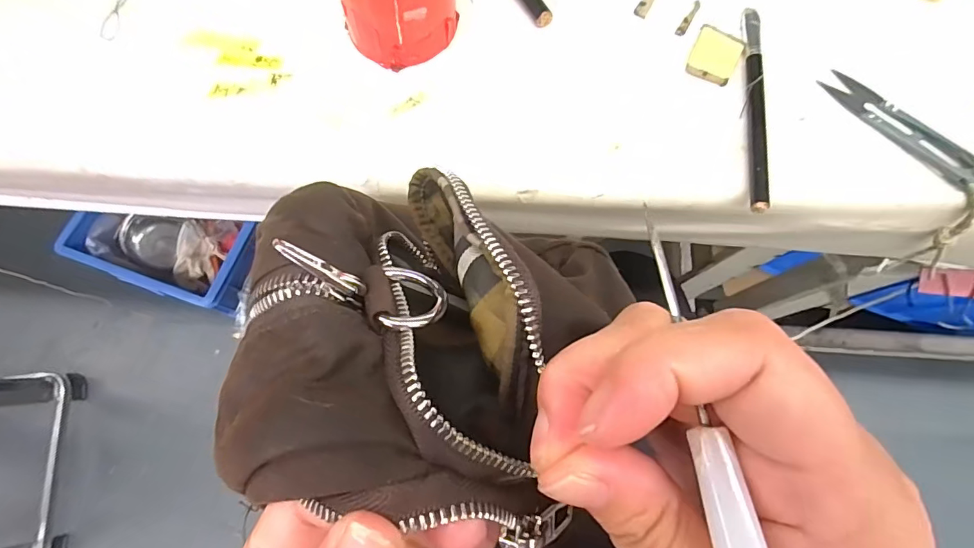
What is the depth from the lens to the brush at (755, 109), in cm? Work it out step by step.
Edges: (749, 8), (761, 211)
Physical size across the line of sight ≈ 13.1 cm
Size in pixels = sqrt((761 - 749)^2 + (211 - 8)^2) = 203 px
Focal length ≈ 460 px
Distance from the camera = focal length * physical size / size in pixels = 460 * 13.1 / 203 = 29.7 cm
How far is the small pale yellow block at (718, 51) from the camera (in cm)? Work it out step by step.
Edges: (724, 31), (704, 80)
Physical size across the line of sight ≈ 3.6 cm
Size in pixels = sqrt((724 - 704)^2 + (80 - 31)^2) = 53 px
Distance from the camera = focal length * physical size / size in pixels = 460 * 3.6 / 53 = 31.2 cm
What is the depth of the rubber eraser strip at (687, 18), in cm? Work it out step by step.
Edges: (698, 0), (677, 36)
Physical size across the line of sight ≈ 2.9 cm
Size in pixels = sqrt((698 - 677)^2 + (36 - 0)^2) = 42 px
Distance from the camera = focal length * physical size / size in pixels = 460 * 2.9 / 42 = 31.8 cm
